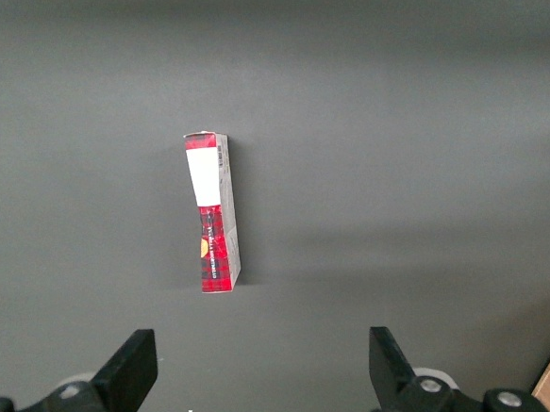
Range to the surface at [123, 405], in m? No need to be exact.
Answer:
about 0.11 meters
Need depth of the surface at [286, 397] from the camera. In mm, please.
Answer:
about 594 millimeters
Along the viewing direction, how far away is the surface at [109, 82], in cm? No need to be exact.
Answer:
about 51 centimeters
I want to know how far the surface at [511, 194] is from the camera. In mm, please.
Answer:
about 518 millimeters
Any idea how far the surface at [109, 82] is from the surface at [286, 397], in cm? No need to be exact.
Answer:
about 55 centimeters
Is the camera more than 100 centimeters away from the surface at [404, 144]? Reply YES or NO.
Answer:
NO
